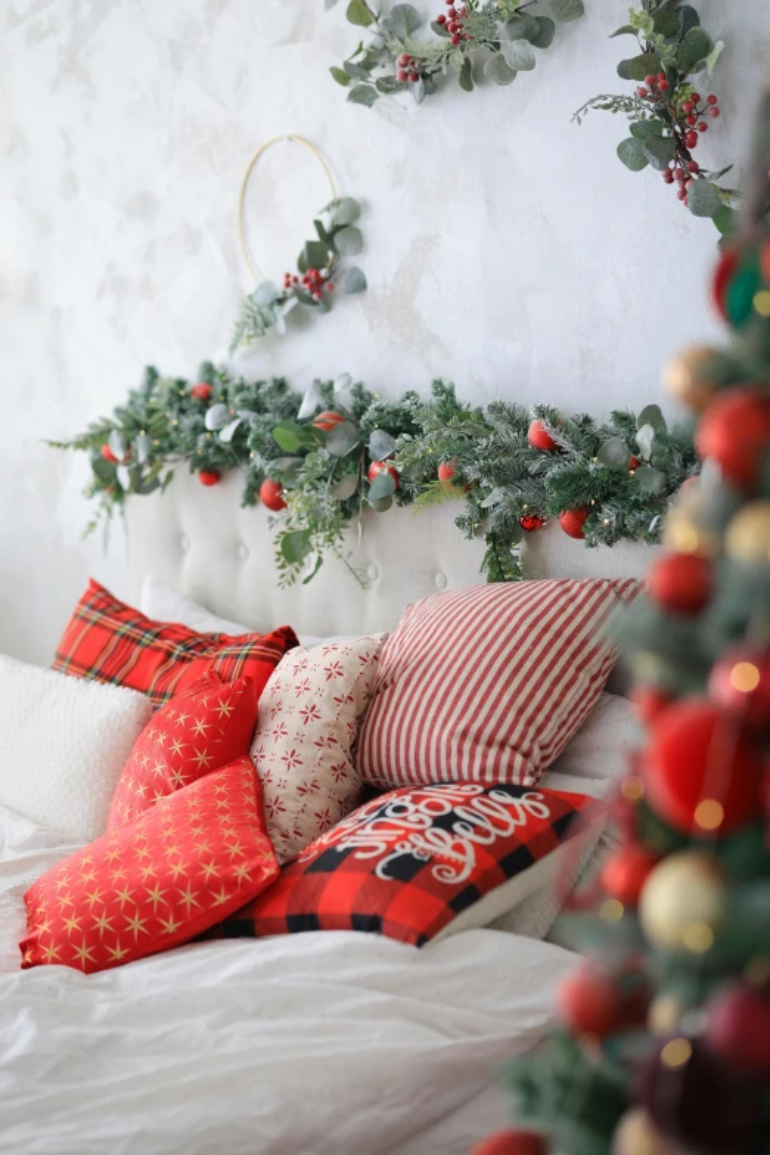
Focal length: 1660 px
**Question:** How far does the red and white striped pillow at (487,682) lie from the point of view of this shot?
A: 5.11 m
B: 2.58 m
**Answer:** B: 2.58 m

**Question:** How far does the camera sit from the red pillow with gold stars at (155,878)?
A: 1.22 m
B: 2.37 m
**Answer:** B: 2.37 m

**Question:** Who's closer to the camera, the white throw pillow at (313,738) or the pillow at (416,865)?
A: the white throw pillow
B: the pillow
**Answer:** B: the pillow

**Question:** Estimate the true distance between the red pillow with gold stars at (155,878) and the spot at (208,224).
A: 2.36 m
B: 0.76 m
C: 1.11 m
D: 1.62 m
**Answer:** D: 1.62 m

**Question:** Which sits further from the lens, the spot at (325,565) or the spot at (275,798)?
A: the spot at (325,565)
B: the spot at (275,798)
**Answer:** A: the spot at (325,565)

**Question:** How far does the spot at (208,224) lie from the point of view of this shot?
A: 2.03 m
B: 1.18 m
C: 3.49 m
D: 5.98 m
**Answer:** C: 3.49 m

